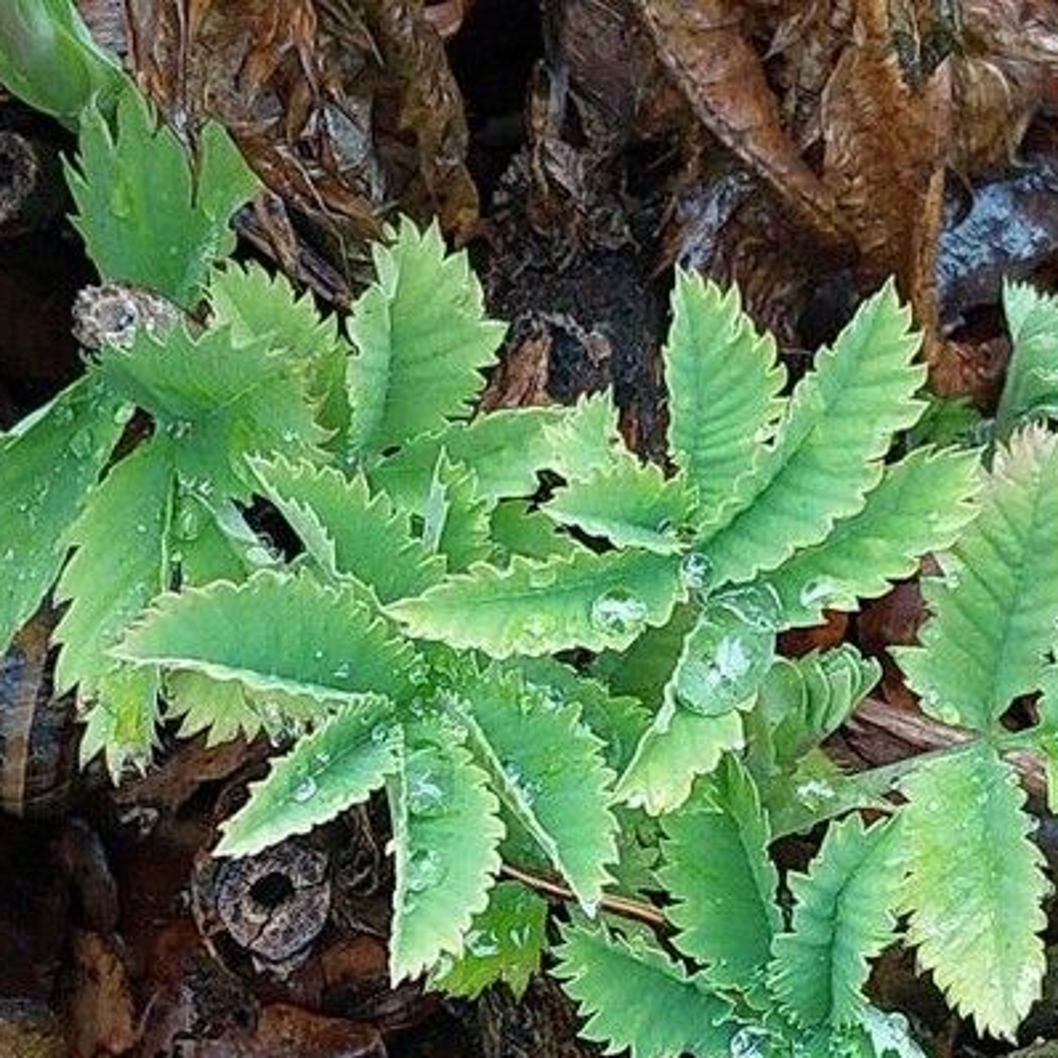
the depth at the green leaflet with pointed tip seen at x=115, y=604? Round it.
53 centimeters

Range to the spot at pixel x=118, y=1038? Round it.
68 centimeters

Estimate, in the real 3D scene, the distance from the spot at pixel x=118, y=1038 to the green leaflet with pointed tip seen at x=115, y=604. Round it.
18 centimeters

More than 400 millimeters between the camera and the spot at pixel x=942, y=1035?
yes

